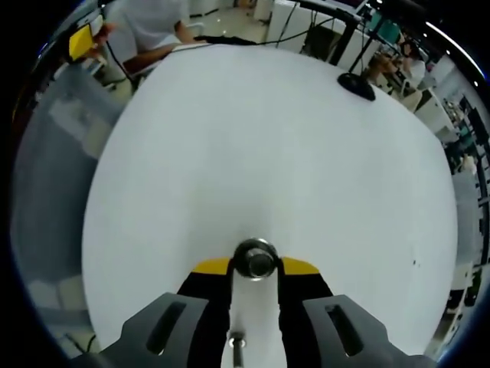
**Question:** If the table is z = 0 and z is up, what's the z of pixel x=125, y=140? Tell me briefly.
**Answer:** Its height is 0 centimeters.

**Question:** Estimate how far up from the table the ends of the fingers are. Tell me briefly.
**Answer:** The drop is 3 centimeters.

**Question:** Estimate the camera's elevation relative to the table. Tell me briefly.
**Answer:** The camera is at 17 centimeters.

